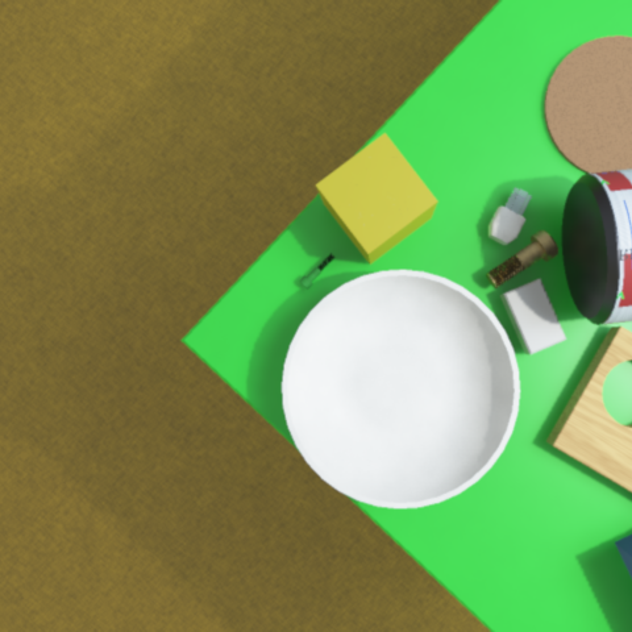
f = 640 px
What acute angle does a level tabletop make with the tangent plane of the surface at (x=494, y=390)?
47 degrees
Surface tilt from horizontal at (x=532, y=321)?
0 degrees
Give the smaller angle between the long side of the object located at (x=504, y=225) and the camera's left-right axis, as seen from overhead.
62 degrees
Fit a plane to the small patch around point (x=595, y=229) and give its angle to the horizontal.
90 degrees
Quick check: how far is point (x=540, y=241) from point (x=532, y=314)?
4.4 cm
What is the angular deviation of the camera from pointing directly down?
6 degrees
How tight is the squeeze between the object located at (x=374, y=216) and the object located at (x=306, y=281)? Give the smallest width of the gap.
1.5 cm
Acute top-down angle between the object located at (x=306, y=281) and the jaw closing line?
47 degrees
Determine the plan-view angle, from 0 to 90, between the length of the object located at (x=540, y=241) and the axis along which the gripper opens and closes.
35 degrees
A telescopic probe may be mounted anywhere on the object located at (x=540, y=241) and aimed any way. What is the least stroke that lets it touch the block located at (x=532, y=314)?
0.5 cm
